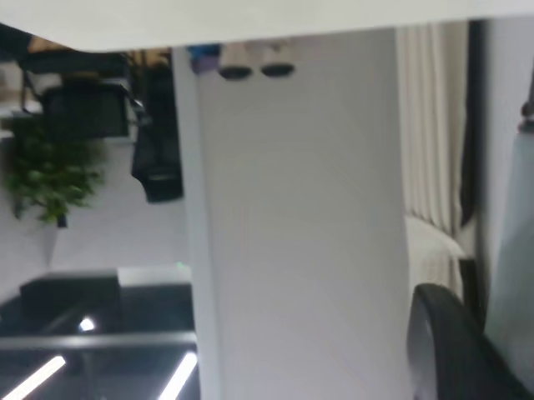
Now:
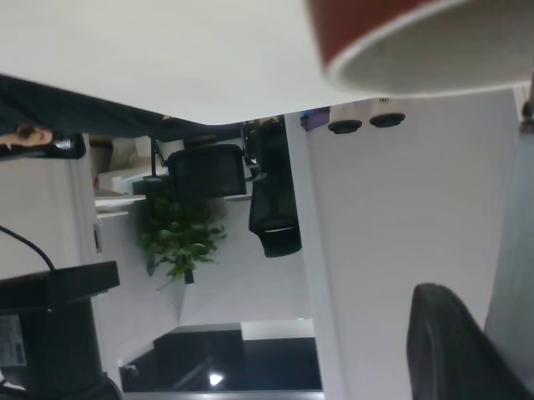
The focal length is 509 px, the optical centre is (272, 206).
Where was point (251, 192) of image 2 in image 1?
[135, 137]
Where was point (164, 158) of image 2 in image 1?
[36, 92]
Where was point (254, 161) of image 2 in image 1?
[139, 103]
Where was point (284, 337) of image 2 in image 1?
[163, 284]
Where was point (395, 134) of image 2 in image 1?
[285, 86]
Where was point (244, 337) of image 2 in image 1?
[121, 284]
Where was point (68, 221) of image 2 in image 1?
out of view
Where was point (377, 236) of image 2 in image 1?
[260, 187]
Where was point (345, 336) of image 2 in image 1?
[223, 283]
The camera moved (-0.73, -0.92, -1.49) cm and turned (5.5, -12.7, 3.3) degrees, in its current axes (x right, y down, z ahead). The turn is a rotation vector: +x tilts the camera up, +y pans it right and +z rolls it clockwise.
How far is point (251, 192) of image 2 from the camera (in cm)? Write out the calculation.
Same point in image 1: (135, 137)
Lens distortion: small
With the camera's turn undone = (135, 137) rotated by (-5.5, 12.7, -3.3) degrees = (249, 192)
Parallax in x = 249 - 251 = -2 px, too small to triangulate
Estimated depth ~ 387.0 cm
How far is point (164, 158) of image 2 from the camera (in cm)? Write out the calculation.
Same point in image 1: (36, 92)
Lens distortion: small
With the camera's turn undone = (36, 92) rotated by (-5.5, 12.7, -3.3) degrees = (160, 158)
Parallax in x = 160 - 164 = -4 px, too small to triangulate
Estimated depth ~ 370.2 cm
